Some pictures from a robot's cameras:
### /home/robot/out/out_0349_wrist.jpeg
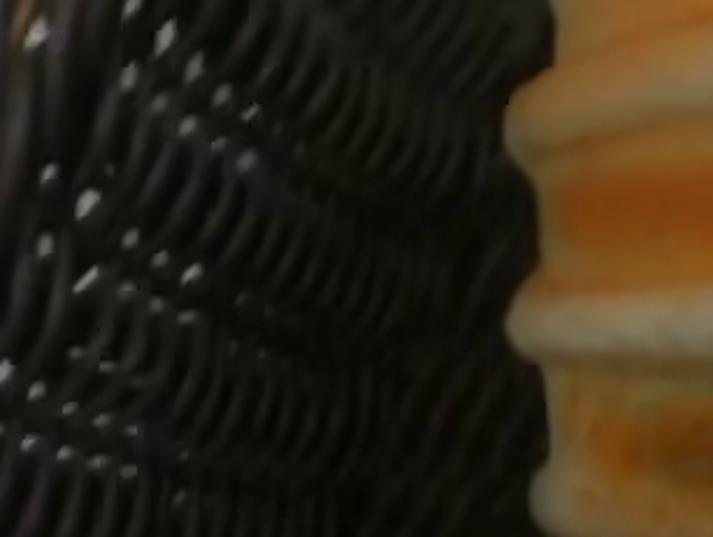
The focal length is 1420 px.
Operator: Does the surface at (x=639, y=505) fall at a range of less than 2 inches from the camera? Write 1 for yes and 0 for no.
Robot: 0
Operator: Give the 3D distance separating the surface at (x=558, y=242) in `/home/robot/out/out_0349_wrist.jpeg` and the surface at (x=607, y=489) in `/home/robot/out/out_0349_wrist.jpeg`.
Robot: 0.9 inches
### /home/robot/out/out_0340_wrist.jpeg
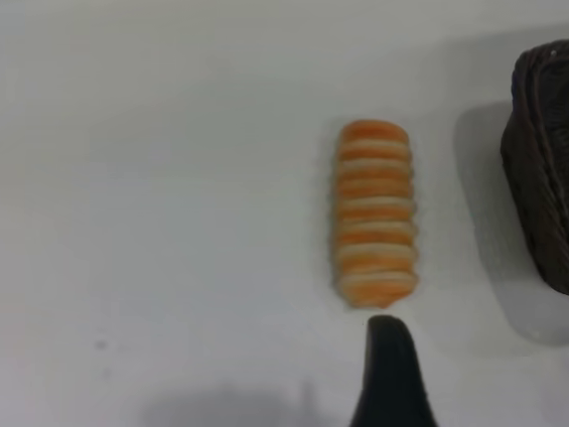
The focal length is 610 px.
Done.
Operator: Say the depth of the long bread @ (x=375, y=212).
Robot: 17.9 inches
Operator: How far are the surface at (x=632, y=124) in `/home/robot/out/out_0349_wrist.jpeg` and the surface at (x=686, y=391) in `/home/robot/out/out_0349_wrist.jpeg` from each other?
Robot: 0.9 inches
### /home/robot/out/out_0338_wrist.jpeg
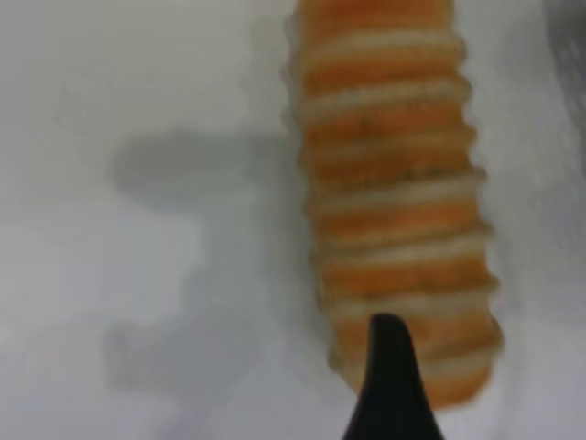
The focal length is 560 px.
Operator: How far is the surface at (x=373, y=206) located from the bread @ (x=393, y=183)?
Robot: 0.4 inches
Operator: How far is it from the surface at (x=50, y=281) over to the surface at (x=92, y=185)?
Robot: 1.6 inches
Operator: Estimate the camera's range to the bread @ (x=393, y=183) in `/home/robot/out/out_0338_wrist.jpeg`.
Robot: 7.6 inches
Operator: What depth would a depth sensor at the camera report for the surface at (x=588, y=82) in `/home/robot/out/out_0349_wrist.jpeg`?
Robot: 4.9 inches
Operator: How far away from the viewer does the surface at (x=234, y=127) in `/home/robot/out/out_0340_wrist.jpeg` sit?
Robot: 20.3 inches
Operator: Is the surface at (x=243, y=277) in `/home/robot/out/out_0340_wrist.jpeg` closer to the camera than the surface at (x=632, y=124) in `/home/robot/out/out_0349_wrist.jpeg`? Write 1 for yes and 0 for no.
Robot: 0
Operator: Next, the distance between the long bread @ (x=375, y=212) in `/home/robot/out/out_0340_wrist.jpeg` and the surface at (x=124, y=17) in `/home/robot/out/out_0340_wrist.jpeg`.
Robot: 11.2 inches
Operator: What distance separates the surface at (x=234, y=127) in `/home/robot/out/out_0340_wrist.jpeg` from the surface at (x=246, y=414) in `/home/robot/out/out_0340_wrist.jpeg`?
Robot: 9.0 inches
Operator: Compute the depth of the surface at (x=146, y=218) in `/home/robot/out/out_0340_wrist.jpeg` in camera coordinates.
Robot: 19.2 inches
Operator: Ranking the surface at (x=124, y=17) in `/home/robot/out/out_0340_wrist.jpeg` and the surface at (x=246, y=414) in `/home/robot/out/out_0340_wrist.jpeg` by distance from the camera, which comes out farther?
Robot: The surface at (x=124, y=17) in `/home/robot/out/out_0340_wrist.jpeg`
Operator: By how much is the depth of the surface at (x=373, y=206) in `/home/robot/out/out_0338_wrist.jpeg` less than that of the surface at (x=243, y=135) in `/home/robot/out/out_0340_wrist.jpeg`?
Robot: 12.5 inches
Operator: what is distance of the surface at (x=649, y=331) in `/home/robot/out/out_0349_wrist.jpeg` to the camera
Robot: 4.7 inches
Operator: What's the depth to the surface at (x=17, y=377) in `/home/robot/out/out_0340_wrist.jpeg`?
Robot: 17.6 inches
